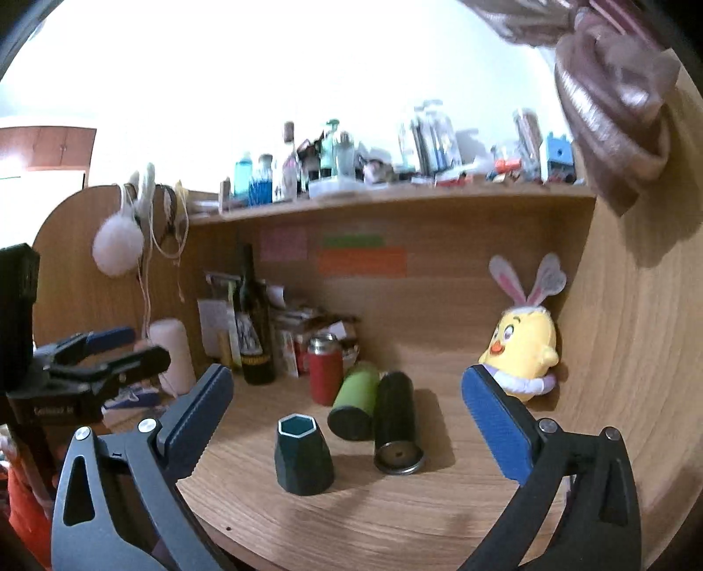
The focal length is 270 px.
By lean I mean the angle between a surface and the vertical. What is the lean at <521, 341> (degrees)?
32
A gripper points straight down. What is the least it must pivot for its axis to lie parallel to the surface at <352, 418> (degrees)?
4
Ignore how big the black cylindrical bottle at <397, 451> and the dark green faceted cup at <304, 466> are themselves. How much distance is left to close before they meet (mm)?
53
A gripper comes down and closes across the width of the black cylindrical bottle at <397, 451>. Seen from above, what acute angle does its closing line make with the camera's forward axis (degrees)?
86
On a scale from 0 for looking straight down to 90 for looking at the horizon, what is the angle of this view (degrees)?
82
